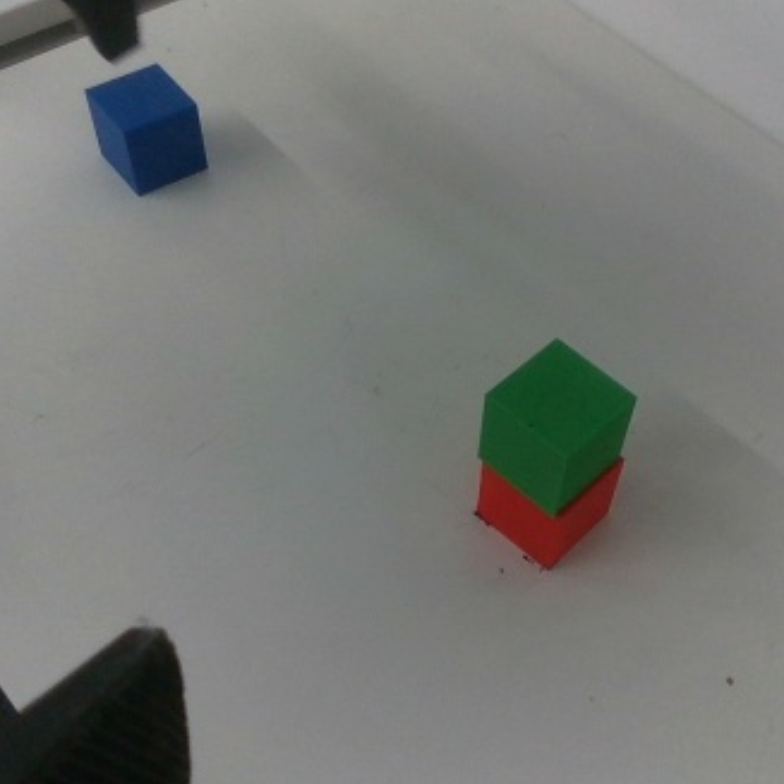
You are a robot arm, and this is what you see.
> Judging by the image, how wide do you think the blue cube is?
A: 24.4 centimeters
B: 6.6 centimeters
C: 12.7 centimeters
B
